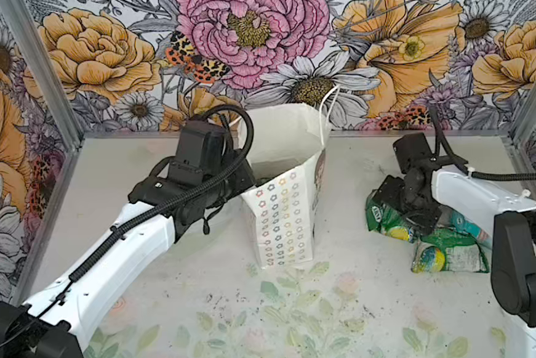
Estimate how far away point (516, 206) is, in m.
0.606
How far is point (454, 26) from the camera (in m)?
1.044
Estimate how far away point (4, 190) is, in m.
0.957
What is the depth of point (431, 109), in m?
1.227
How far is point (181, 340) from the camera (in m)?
0.894
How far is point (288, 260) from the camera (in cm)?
96.6
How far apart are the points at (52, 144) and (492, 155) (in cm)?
113.7
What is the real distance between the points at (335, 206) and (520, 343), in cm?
52.7
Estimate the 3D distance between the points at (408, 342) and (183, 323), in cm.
43.5
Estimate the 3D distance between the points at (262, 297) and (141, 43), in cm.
62.8
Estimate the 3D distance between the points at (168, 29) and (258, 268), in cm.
56.2
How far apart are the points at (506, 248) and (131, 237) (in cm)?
44.8
